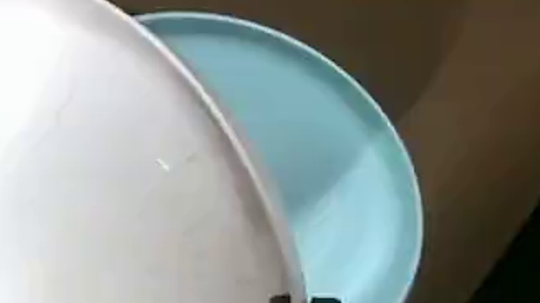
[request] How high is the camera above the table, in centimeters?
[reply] 24.8 centimeters
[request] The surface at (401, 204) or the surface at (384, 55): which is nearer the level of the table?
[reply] The surface at (384, 55)
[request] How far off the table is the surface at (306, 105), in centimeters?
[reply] 6.1 centimeters
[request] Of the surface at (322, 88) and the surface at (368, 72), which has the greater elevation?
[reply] The surface at (322, 88)
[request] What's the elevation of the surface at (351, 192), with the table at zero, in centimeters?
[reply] 8.9 centimeters
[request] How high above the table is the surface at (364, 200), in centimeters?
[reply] 9.5 centimeters
